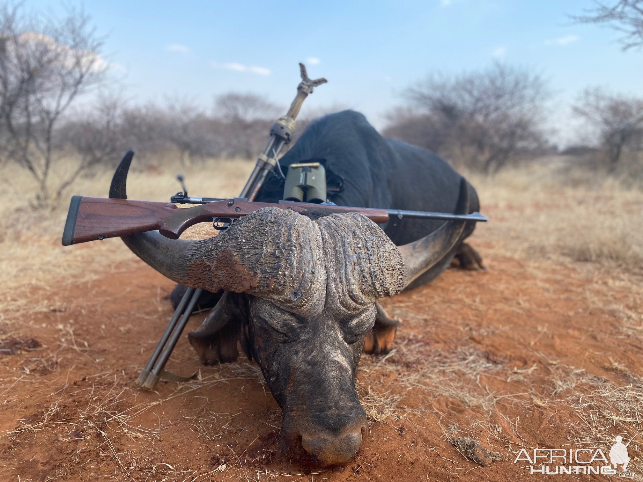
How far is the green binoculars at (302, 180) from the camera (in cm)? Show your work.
Edges: (284, 182), (326, 182)
Actual size ~ 29.0 cm
Apparent size = 326 - 284 = 42 px
Focal length ~ 400 px
Distance from the camera = focal length * actual size / apparent size = 400 * 29.0 / 42 = 276.2 cm
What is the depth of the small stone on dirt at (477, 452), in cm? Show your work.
Edges: (450, 438), (492, 462)
Actual size ~ 24.3 cm
Apparent size = sqrt((492 - 450)**2 + (462 - 438)**2) = 48 px
Distance from the camera = focal length * actual size / apparent size = 400 * 24.3 / 48 = 202.5 cm
